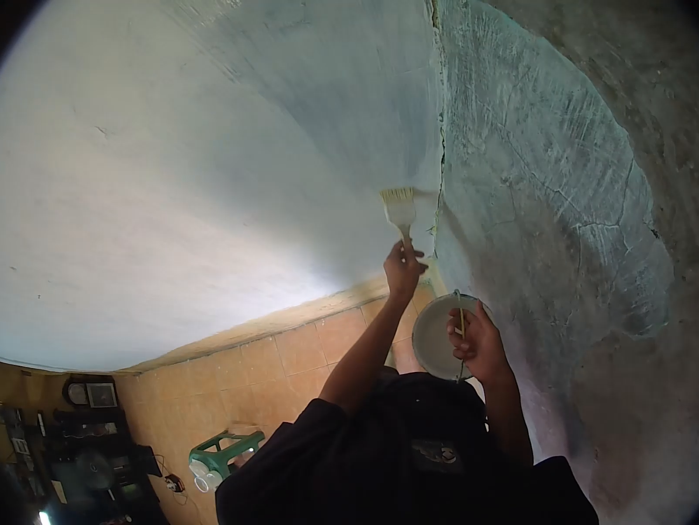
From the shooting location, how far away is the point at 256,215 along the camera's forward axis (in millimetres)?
513

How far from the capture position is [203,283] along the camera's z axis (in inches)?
26.97

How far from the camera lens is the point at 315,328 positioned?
1629mm

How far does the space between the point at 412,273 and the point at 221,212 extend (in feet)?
1.303

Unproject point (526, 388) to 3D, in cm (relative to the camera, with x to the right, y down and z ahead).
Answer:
(36.5, 25.9, 42.4)

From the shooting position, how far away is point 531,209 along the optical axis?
10.30 inches

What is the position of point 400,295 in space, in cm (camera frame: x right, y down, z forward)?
(10.1, 6.6, 52.6)

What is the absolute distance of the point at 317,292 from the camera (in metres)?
1.154

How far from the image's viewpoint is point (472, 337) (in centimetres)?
40.3

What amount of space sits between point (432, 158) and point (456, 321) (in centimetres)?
31.6

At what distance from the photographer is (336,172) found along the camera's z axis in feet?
1.551

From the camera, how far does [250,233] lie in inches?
22.22

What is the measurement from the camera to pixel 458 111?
1.067 feet

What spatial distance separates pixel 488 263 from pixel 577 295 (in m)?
0.269

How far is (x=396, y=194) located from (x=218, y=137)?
38.8cm

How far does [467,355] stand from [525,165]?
30.6 cm

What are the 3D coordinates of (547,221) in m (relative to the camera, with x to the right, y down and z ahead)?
(0.217, -0.048, 0.235)
